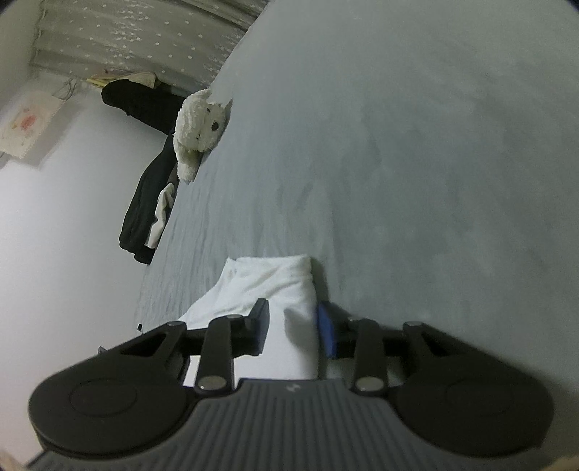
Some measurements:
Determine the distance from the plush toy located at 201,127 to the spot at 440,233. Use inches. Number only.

22.5

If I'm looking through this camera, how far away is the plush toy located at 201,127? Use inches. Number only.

21.4

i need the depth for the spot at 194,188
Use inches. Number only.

23.3

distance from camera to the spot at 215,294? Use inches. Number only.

11.3

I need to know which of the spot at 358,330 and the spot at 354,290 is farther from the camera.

spot at 354,290

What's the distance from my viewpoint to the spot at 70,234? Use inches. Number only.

58.4

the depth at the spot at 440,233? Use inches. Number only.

4.1

